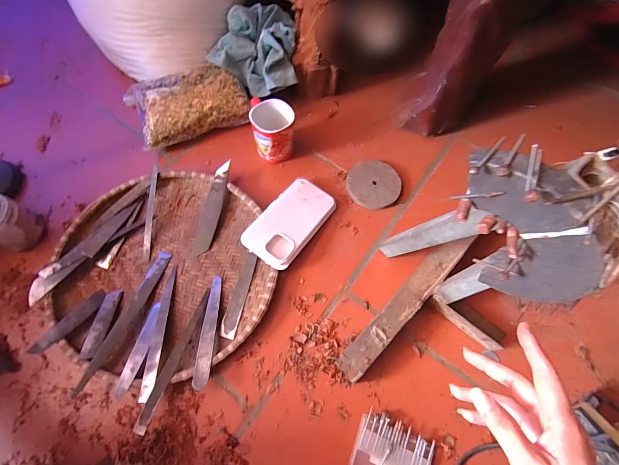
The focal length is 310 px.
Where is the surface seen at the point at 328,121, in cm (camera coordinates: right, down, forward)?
(4.0, -23.5, 66.3)

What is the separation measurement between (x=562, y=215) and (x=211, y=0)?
0.676 metres

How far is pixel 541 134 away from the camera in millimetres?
640

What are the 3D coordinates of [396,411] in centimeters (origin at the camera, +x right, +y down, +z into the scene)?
(11.9, 24.5, 43.6)

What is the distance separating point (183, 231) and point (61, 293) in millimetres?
197

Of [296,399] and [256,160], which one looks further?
[256,160]

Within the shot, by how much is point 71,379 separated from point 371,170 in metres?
0.579

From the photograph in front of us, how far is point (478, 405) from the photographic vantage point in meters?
0.267

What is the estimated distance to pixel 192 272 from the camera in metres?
0.513

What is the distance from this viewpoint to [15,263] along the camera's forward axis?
20.24 inches

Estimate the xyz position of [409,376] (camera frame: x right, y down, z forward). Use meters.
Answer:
(0.143, 0.206, 0.455)

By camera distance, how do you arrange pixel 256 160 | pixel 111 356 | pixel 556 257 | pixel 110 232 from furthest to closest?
pixel 256 160, pixel 110 232, pixel 111 356, pixel 556 257

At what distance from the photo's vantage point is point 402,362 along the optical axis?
1.516ft

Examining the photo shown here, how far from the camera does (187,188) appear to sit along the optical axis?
1.878 feet

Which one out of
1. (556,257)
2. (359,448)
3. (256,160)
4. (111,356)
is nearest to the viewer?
(556,257)

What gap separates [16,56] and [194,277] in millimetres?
751

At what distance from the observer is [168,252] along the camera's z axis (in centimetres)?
52.7

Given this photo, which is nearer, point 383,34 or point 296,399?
point 296,399

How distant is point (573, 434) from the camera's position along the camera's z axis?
0.764ft

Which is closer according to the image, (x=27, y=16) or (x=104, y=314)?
(x=104, y=314)

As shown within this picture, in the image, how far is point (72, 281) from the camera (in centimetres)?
48.9

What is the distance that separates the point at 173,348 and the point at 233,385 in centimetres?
10.0

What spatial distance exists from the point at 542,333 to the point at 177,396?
534 millimetres
